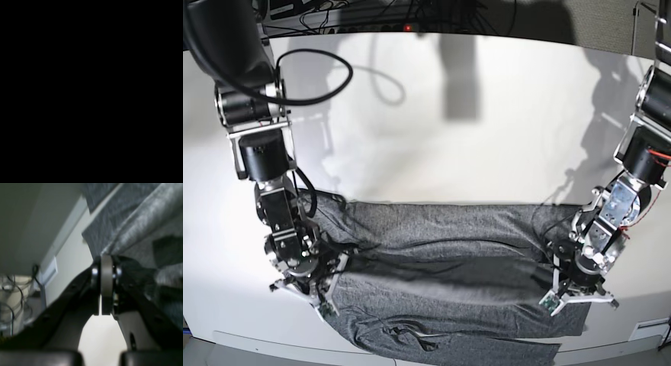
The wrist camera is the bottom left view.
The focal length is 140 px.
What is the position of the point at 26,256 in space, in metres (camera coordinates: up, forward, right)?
(0.073, 0.575, -0.253)

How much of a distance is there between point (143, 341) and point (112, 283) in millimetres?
44

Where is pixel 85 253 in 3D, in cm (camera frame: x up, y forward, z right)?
(5.6, 37.2, -1.4)

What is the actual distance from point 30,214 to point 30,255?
0.182 metres

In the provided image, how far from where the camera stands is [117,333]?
0.820 ft

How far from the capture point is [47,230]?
1.625ft

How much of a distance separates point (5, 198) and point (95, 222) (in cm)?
24.9

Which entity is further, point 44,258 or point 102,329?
point 44,258

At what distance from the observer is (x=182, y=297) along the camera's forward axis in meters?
0.154

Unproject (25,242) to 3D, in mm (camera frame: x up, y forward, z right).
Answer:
(113, 520, -233)

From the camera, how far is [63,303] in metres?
0.074

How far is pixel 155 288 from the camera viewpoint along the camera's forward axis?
6.76 inches

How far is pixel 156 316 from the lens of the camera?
0.062 m

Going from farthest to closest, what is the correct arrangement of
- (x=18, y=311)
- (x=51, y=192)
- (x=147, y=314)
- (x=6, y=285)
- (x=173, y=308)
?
(x=6, y=285) > (x=18, y=311) > (x=51, y=192) > (x=173, y=308) > (x=147, y=314)

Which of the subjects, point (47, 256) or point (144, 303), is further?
point (47, 256)

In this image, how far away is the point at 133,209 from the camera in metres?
0.251

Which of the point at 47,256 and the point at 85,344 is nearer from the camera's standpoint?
the point at 85,344

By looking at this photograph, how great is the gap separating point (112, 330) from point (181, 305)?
0.144 meters

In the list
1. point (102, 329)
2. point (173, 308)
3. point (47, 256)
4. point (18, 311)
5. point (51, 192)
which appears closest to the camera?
point (173, 308)

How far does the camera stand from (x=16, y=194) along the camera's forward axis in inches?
15.08

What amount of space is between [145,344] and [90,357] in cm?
29.4

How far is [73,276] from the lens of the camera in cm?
41.1

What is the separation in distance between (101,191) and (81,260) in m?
0.178
